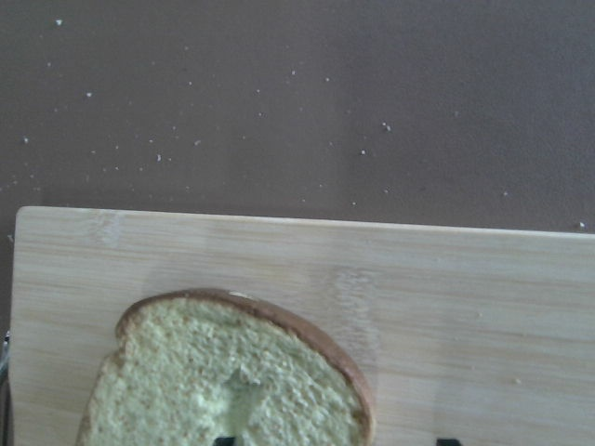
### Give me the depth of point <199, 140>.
199 millimeters

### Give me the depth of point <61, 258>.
200 millimeters

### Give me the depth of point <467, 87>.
171 millimeters

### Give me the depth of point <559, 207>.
162 millimeters

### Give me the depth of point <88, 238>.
197 millimeters

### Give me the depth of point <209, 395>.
162 millimeters

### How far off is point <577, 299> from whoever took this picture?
149 millimeters

